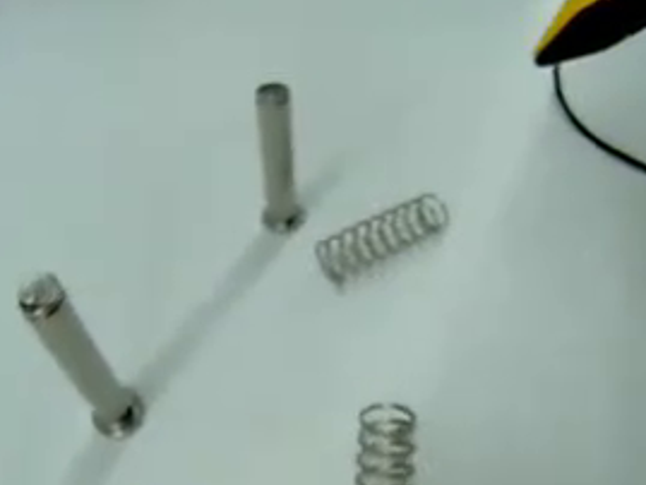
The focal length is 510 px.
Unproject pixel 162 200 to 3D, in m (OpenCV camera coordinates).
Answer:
(-0.070, -0.019, 0.214)

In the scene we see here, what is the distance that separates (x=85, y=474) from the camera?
0.413 ft

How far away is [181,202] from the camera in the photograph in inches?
8.34

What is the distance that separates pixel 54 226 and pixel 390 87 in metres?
0.194

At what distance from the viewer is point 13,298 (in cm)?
17.6

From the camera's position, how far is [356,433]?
0.136 metres

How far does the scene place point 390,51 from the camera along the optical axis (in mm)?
328

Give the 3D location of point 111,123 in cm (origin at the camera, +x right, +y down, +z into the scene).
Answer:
(-12.0, -7.0, 26.7)

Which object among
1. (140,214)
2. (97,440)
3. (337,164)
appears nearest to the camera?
(97,440)

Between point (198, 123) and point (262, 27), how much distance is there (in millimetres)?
149

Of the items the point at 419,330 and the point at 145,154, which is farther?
the point at 145,154

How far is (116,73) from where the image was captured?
1.055 ft

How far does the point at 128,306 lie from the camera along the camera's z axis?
17.1 centimetres

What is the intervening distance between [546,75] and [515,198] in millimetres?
154

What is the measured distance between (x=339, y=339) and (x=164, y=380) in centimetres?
5.7

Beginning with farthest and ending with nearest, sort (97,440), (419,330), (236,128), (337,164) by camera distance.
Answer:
(236,128)
(337,164)
(419,330)
(97,440)

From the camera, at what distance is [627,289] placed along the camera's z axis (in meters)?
0.173

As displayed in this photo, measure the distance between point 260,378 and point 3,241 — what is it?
14.4 centimetres

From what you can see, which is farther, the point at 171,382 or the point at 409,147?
the point at 409,147

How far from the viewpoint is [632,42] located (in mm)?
401

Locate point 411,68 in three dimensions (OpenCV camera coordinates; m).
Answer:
(0.054, -0.111, 0.307)

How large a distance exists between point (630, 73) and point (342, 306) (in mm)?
329

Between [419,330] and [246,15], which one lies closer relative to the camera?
[419,330]
